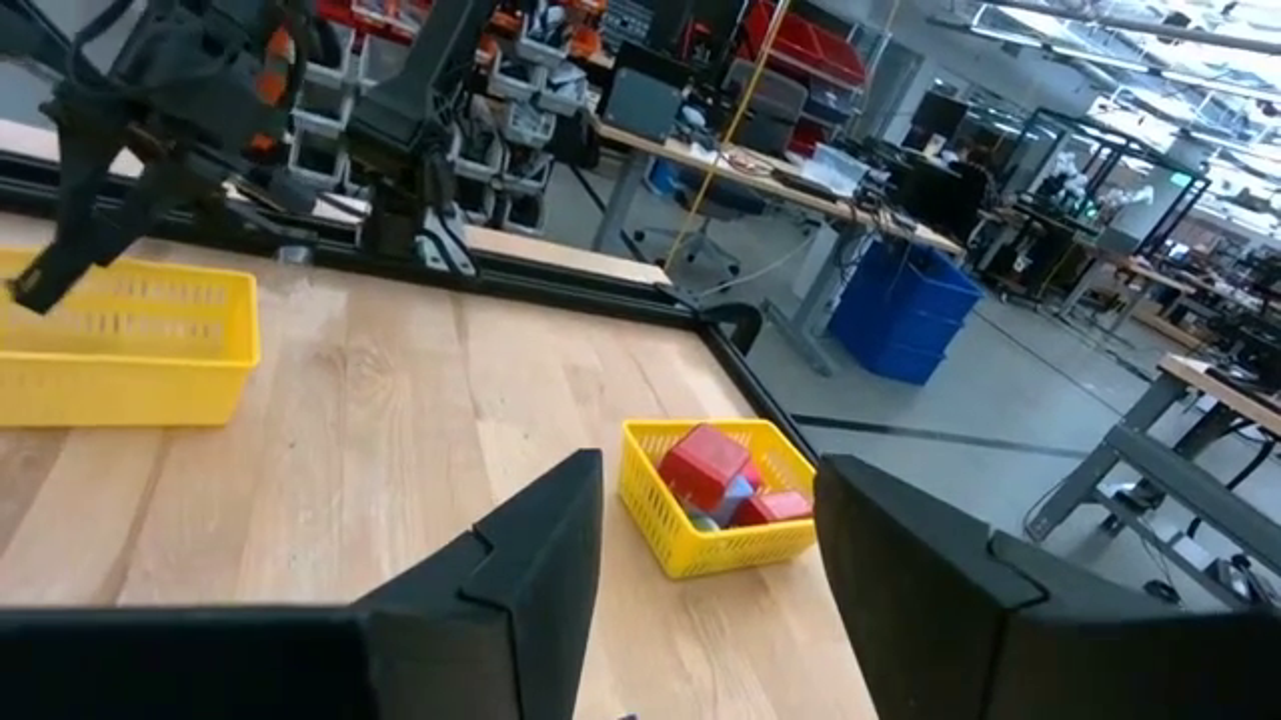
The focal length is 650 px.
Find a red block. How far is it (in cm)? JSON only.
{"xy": [701, 467], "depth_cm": 42.6}
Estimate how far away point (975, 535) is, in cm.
7.2
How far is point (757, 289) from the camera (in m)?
3.70
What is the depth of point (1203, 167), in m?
4.51
